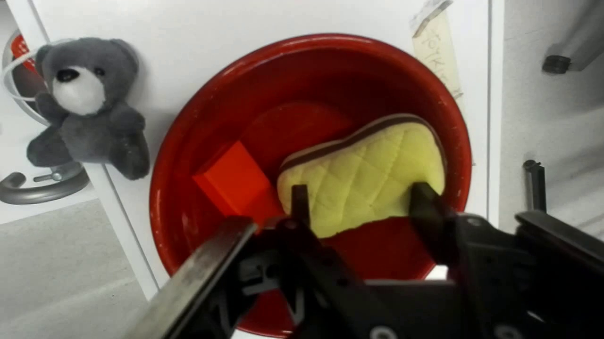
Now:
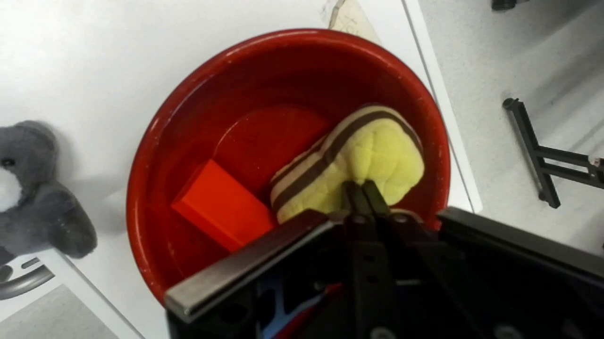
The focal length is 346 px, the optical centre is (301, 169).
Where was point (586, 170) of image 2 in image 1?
hidden
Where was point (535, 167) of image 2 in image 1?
hidden
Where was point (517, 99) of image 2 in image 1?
[539, 163]
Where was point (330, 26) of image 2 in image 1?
[415, 36]
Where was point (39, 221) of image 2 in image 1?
[107, 135]
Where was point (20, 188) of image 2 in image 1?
[103, 98]
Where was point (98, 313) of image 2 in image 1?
[120, 238]
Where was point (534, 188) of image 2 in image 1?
hidden
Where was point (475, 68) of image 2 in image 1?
[508, 121]
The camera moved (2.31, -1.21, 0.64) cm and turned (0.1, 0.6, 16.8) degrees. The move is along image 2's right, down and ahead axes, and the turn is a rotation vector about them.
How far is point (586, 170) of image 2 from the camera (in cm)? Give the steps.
In image 1: hidden, so can't triangulate
Estimated depth ≈ 133.4 cm
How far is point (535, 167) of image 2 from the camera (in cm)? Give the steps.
In image 1: hidden, so can't triangulate
Estimated depth ≈ 139.3 cm
